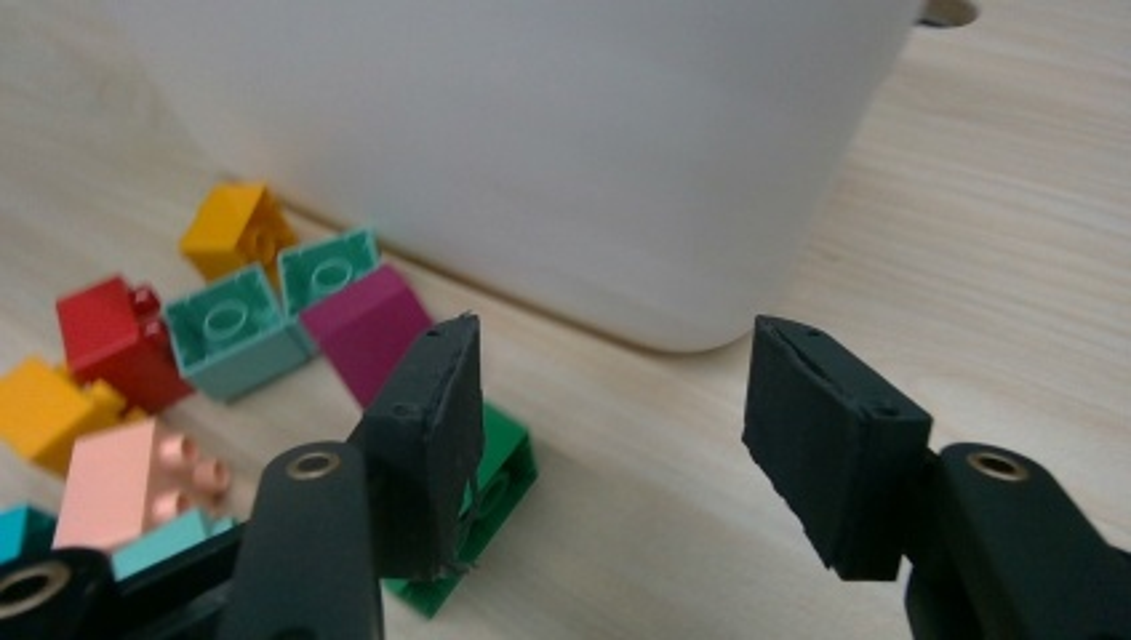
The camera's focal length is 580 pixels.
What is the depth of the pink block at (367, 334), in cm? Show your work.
Actual span ≈ 2.9 cm
Edges: (331, 360), (416, 301)
Apparent span = √((416 − 331)² + (360 − 301)²) = 103 px
Depth = focal length × actual span / apparent span = 580 × 2.9 / 103 = 16.3 cm
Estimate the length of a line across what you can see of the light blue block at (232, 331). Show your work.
Actual span ≈ 3.7 cm
Edges: (210, 286), (260, 386)
Apparent span = √((260 − 210)² + (386 − 286)²) = 112 px
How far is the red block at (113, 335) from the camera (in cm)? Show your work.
Actual span ≈ 3.9 cm
Edges: (96, 286), (139, 406)
Apparent span = √((139 − 96)² + (406 − 286)²) = 127 px
Depth = focal length × actual span / apparent span = 580 × 3.9 / 127 = 17.8 cm
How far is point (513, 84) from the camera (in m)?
0.124
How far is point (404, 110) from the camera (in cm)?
14.8
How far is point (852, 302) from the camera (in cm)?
20.1
